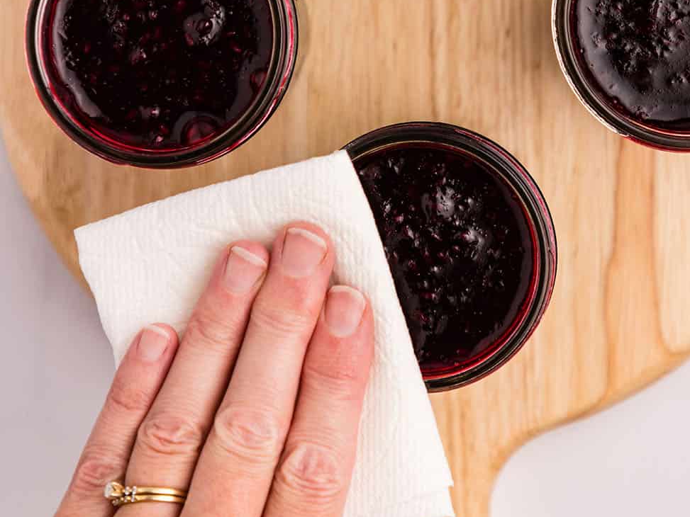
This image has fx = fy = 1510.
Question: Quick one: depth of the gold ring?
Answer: 34.8 centimetres

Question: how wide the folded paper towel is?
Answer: 8.0 centimetres

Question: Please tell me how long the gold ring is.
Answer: 1.9 centimetres

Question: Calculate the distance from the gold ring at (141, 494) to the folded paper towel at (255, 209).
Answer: 7.1 centimetres

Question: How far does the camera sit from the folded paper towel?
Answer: 36.3 centimetres

